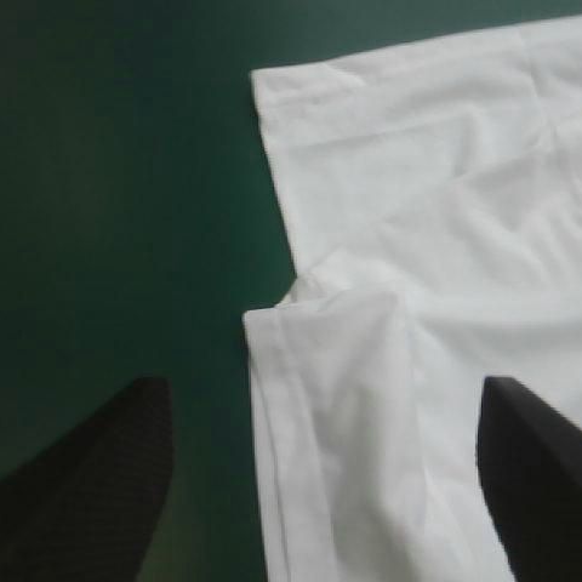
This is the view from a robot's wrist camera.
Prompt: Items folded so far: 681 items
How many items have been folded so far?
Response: 681 items have been folded so far.

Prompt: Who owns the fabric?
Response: Can't tell from the photo.

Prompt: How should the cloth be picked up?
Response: Pinch an edge or fold gently.

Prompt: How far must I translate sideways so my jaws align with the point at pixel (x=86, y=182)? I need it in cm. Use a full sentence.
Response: Taken left-right from the claw, the point at pixel (x=86, y=182) is located 14 cm to the left.

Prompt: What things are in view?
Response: White cloth, dark green surface, two black gripper fingers.

